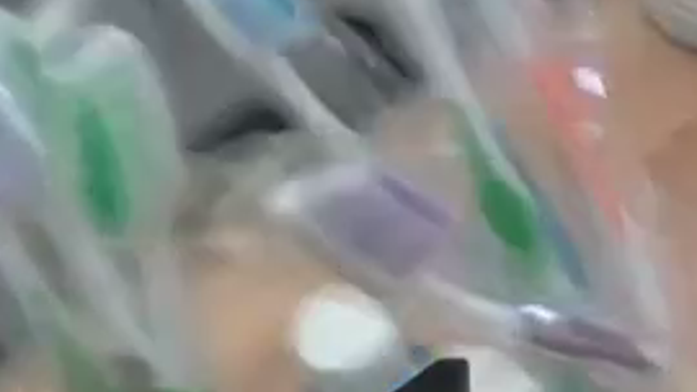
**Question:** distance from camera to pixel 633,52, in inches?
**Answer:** approximately 14.7 in

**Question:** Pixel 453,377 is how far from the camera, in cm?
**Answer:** approximately 9.8 cm

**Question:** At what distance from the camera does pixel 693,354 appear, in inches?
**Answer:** approximately 10.2 in

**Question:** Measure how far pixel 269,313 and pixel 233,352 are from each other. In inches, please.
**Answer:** approximately 0.8 in

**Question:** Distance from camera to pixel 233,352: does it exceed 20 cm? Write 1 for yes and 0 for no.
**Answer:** 1

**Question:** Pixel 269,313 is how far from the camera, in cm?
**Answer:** approximately 31.9 cm

